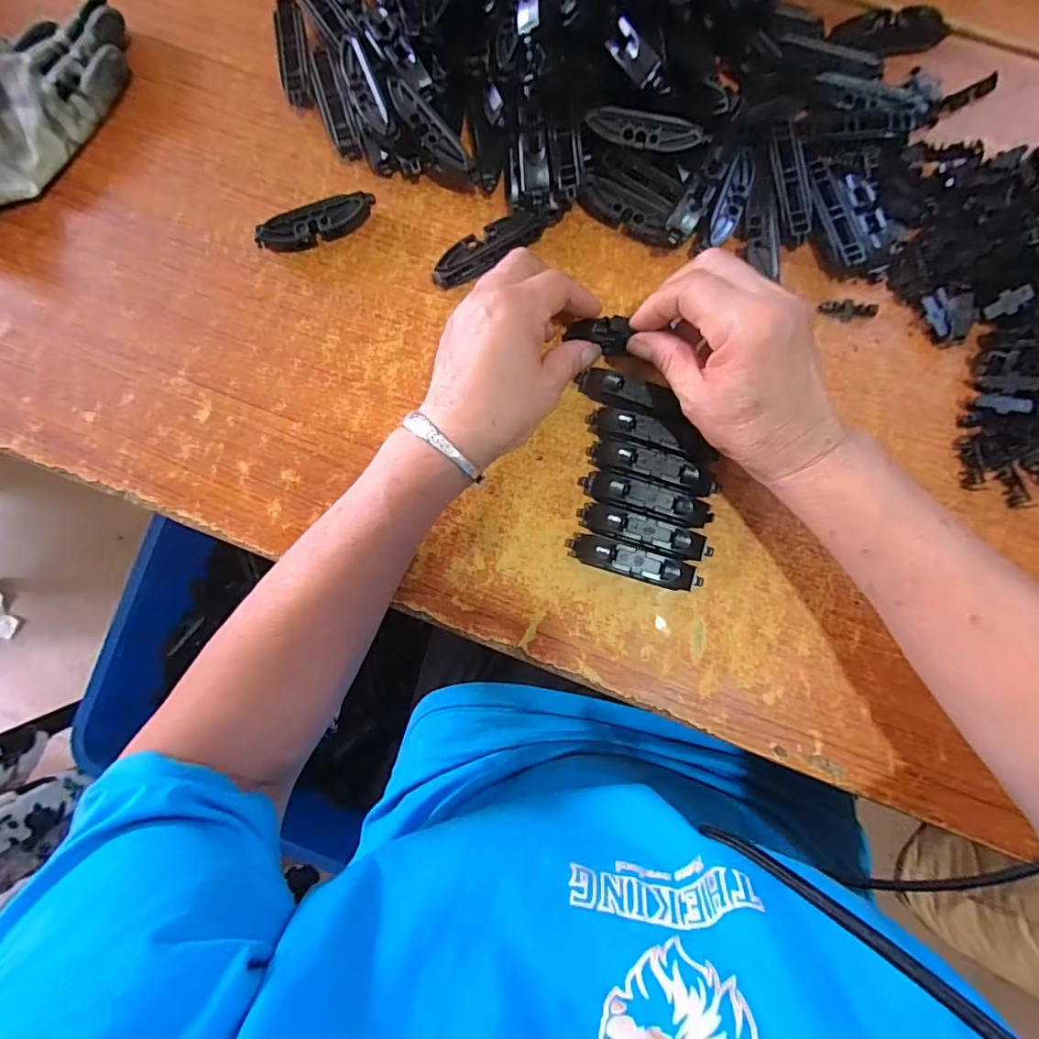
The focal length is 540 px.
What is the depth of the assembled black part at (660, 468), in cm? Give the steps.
Edges: (590, 448), (716, 485)
Actual size ≈ 8.3 cm
Size in the image = √((716 − 590)² + (485 − 448)²) = 131 px
Depth = focal length × actual size / size in the image = 540 × 8.3 / 131 = 34.2 cm
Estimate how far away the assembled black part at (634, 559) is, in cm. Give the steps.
Edges: (569, 543), (700, 583)
Actual size ≈ 8.4 cm
Size in the image = √((700 − 569)² + (583 − 543)²) = 137 px
Depth = focal length × actual size / size in the image = 540 × 8.4 / 137 = 33.1 cm
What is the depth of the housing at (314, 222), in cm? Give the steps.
Edges: (254, 241), (376, 200)
Actual size ≈ 8.7 cm
Size in the image = √((376 − 254)² + (241 − 200)²) = 129 px
Depth = focal length × actual size / size in the image = 540 × 8.7 / 129 = 36.4 cm
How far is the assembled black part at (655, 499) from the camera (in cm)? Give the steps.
Edges: (581, 480), (713, 518)
Actual size ≈ 8.5 cm
Size in the image = √((713 − 581)² + (518 − 480)²) = 137 px
Depth = focal length × actual size / size in the image = 540 × 8.5 / 137 = 33.5 cm
